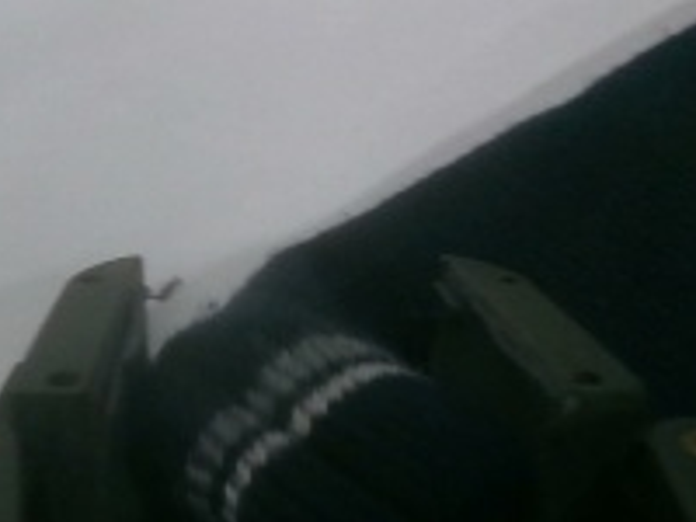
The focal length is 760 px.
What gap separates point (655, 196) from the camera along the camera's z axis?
125mm

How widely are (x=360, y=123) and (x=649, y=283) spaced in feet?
0.171

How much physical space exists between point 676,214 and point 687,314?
0.019 m

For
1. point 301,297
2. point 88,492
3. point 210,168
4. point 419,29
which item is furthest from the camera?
point 419,29

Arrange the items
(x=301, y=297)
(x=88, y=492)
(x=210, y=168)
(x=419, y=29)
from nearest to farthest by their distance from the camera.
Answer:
(x=88, y=492) < (x=301, y=297) < (x=210, y=168) < (x=419, y=29)

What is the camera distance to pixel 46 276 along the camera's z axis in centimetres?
10.6

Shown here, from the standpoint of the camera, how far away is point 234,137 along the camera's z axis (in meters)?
0.126

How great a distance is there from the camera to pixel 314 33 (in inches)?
5.56

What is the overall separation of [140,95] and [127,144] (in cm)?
1.0

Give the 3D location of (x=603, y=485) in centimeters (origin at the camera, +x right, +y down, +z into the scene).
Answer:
(2.4, 2.2, 7.8)

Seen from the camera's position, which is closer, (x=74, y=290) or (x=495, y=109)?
(x=74, y=290)

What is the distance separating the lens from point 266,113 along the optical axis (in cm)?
13.0

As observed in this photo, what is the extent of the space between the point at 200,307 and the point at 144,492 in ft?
0.078

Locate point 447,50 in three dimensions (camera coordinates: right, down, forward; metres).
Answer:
(0.018, -0.039, 0.147)

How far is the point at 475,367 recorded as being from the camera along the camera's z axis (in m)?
0.090

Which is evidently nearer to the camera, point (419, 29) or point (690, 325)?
point (690, 325)

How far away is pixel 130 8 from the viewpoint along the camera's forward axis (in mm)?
133

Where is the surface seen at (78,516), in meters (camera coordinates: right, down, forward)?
(-0.025, 0.024, 0.067)

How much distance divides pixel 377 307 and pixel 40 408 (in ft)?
0.154

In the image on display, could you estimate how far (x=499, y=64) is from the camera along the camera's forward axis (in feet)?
0.487

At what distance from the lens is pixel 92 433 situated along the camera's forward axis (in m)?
0.067

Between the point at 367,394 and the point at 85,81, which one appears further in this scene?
the point at 85,81
